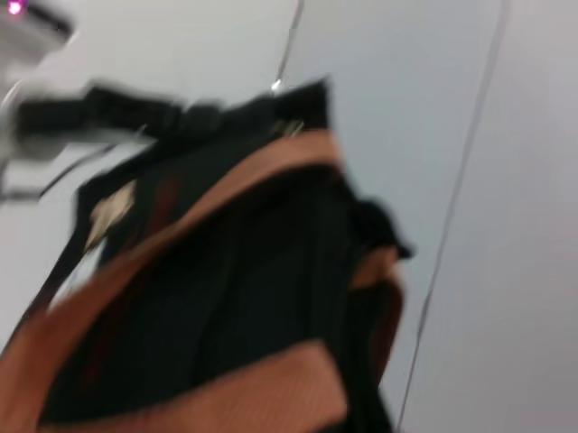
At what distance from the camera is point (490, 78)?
644mm

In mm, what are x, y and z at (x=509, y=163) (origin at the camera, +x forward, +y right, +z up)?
(597, 233, 59)

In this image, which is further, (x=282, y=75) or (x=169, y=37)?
(x=282, y=75)

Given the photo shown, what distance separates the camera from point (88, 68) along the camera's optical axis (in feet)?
2.461

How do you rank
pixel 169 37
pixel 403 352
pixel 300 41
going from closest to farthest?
pixel 403 352 → pixel 169 37 → pixel 300 41

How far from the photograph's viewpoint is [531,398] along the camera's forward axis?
0.513 m

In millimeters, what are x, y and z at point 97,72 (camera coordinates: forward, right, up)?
(758, -272, 200)

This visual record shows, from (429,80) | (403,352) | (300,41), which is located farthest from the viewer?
(300,41)

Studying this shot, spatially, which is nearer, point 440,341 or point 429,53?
point 440,341

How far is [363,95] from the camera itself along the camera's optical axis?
30.95 inches

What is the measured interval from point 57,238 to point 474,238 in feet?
1.784

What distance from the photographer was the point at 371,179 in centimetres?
73.0

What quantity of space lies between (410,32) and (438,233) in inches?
11.75

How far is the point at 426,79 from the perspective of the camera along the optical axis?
2.339 ft

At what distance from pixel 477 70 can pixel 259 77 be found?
384mm

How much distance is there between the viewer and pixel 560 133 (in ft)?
1.859

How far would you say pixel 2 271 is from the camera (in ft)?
2.361

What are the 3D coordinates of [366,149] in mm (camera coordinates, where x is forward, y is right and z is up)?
(753, 98, 95)

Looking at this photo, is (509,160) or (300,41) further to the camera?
(300,41)

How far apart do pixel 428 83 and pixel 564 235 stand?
0.896 feet

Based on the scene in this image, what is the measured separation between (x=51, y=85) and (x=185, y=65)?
199 millimetres

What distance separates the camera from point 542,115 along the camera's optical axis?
58.8cm

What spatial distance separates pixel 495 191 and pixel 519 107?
3.85 inches
